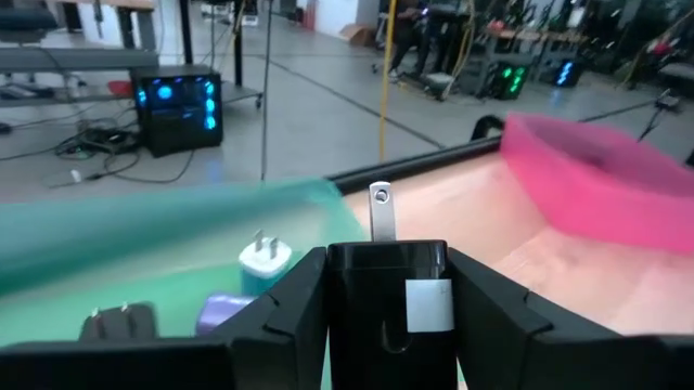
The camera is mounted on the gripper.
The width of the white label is 0.5 inches.
